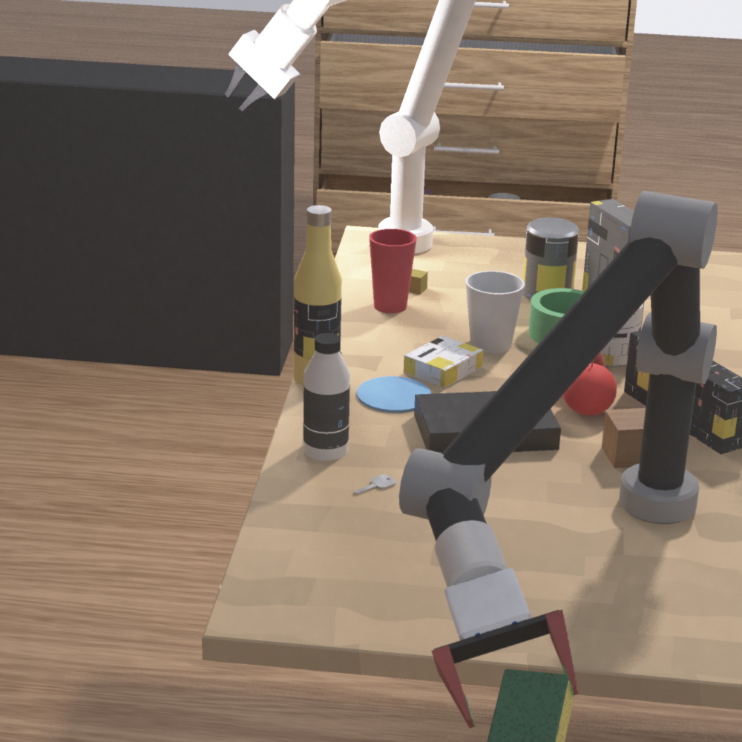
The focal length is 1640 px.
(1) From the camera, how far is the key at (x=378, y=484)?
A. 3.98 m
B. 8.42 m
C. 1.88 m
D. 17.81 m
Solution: C. 1.88 m
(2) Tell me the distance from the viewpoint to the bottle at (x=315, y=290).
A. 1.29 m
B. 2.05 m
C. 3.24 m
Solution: B. 2.05 m
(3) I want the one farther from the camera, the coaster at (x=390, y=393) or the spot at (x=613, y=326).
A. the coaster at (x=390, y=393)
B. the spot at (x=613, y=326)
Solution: A. the coaster at (x=390, y=393)
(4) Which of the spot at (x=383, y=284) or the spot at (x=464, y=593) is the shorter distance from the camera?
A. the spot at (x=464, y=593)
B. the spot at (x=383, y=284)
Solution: A. the spot at (x=464, y=593)
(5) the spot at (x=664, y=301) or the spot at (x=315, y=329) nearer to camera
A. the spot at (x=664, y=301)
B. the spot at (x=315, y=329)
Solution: A. the spot at (x=664, y=301)
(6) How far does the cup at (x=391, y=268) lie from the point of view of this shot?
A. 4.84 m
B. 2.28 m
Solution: B. 2.28 m
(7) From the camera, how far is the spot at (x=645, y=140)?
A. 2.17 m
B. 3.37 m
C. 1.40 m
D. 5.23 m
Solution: D. 5.23 m
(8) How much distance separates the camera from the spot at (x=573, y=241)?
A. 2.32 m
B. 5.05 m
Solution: A. 2.32 m
